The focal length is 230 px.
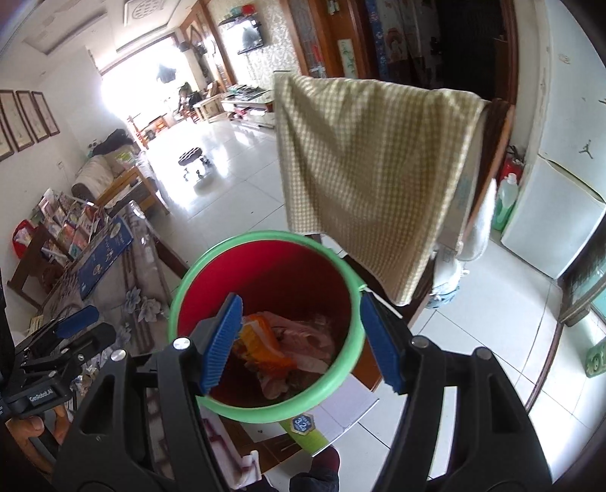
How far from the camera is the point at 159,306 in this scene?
0.367 m

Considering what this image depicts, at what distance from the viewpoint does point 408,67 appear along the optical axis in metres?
1.778

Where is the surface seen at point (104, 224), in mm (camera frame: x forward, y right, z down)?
(1391, -1601, -102)

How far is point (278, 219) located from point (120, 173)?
2578 mm

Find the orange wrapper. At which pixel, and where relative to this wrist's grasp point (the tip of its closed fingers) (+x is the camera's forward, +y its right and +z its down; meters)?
[264,340], offset (0.188, -0.055, 0.116)

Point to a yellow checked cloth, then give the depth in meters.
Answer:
[371,177], 0.362 meters

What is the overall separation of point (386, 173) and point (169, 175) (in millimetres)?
3089

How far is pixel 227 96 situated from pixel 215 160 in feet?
5.066

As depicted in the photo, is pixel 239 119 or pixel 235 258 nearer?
pixel 235 258

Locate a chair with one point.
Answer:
[496,151]

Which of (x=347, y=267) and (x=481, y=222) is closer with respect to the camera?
(x=347, y=267)

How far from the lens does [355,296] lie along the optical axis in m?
0.243

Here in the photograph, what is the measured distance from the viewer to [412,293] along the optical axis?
42.5cm

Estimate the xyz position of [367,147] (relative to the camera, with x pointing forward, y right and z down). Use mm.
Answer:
(342, 105, -144)

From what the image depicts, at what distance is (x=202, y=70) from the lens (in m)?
3.580

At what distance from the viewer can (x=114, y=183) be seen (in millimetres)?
1604

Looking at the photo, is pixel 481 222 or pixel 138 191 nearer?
pixel 481 222

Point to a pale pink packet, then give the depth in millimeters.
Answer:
[306,340], 305 millimeters

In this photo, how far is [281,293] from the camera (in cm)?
38.7

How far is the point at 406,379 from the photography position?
6.1 centimetres

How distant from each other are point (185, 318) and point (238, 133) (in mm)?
3134
